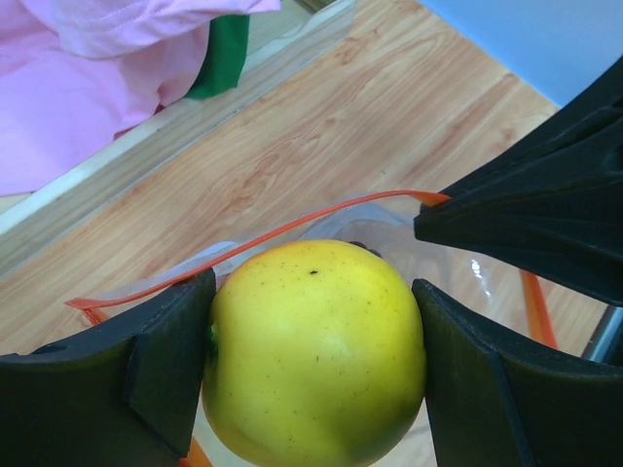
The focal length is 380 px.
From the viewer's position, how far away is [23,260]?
0.335 meters

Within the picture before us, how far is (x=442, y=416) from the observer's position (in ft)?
0.353

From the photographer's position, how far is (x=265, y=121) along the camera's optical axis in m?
0.434

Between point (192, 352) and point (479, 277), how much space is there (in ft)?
1.168

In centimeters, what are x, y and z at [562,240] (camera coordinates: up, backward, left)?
(-0.1, -12.3, -8.0)

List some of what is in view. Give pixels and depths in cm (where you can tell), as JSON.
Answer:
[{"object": "yellow apple", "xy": [311, 350], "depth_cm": 10.0}, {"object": "zipper", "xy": [274, 236]}]

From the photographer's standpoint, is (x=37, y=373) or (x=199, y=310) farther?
(x=199, y=310)

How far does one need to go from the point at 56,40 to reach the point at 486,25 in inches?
22.36

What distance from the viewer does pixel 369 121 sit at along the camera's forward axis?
457 millimetres

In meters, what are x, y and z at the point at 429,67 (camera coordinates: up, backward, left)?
(0.227, -0.506, -0.151)

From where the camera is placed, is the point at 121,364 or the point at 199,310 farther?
the point at 199,310

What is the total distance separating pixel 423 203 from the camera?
156 mm

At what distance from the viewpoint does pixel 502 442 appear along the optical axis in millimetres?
73

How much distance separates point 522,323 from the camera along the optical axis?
1.279 feet

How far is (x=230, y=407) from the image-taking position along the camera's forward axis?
0.104 meters

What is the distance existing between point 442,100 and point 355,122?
126 mm

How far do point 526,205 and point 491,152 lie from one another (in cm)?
38.9

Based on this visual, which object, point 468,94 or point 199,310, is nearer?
point 199,310
